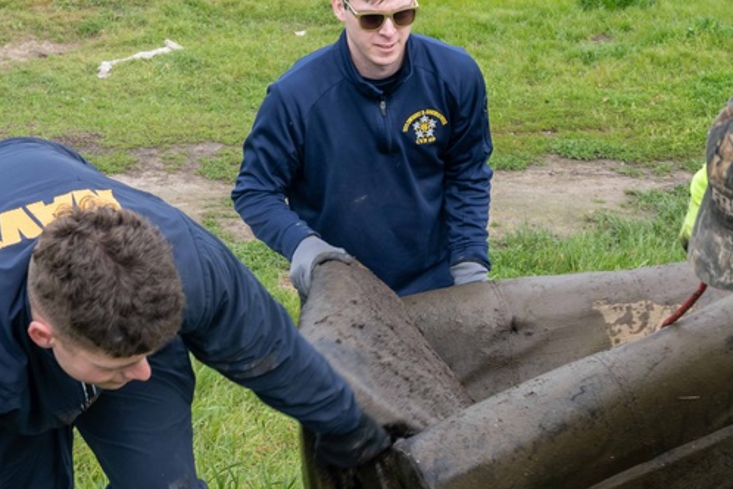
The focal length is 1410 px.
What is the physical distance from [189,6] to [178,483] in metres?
9.25

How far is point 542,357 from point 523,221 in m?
3.23

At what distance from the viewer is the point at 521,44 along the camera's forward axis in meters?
10.6

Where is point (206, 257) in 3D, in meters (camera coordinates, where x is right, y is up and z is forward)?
(-0.32, -0.03, 2.87)

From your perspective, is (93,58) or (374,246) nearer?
(374,246)

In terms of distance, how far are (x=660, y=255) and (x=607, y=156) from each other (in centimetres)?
210

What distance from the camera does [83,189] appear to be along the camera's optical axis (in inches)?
116

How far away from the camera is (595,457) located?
10.1 ft

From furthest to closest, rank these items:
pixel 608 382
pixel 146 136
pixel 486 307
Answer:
pixel 146 136 → pixel 486 307 → pixel 608 382

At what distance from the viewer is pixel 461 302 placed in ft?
13.8

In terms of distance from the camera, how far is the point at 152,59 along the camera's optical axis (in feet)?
35.2

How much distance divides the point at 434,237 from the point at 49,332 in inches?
80.9

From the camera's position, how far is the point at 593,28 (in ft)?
35.7

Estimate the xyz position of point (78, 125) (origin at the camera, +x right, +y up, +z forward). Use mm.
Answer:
(-1864, 770, 9439)

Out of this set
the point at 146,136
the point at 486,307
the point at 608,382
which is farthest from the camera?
the point at 146,136

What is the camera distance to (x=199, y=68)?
1054cm

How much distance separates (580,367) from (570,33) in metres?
7.98

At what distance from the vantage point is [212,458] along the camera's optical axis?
4618 mm

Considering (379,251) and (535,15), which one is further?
(535,15)

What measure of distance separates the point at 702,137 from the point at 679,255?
2.25 m

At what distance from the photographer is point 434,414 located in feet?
11.4

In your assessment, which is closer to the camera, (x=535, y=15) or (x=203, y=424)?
(x=203, y=424)

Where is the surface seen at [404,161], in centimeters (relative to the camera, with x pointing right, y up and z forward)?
(11, 25, 428)
